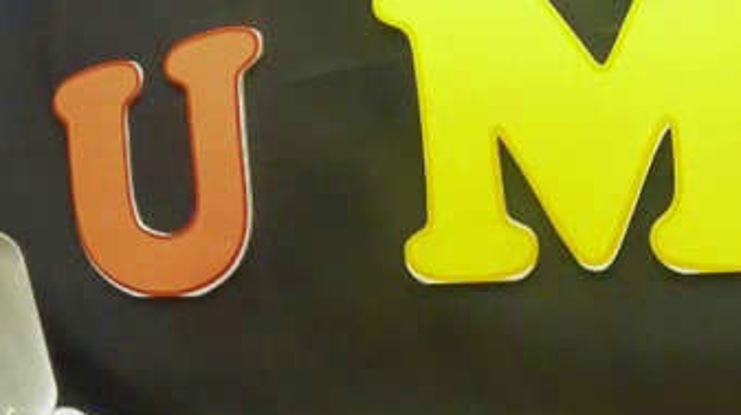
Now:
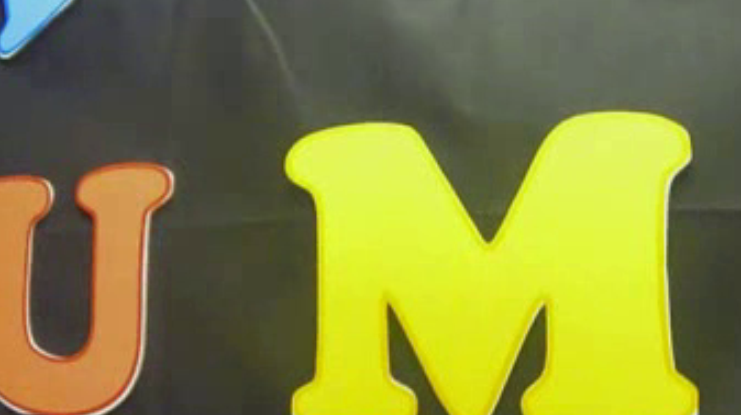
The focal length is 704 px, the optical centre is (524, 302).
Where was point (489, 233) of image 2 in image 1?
[601, 54]
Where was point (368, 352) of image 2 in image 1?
[481, 191]
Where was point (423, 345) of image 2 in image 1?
[539, 180]
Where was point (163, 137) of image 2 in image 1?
[245, 0]
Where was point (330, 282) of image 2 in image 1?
[434, 120]
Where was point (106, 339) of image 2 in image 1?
[211, 209]
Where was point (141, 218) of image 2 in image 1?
[233, 82]
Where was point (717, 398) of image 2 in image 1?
out of view
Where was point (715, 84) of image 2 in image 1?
out of view
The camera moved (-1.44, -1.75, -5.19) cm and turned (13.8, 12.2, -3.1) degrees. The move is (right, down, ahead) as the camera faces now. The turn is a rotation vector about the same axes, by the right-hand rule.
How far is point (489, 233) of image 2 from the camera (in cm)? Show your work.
Same point in image 1: (601, 54)
Lens distortion: too large to triangulate
Estimated depth ≈ 60.2 cm
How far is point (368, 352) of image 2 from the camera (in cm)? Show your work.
Same point in image 1: (481, 191)
Lens distortion: too large to triangulate
Estimated depth ≈ 60.5 cm
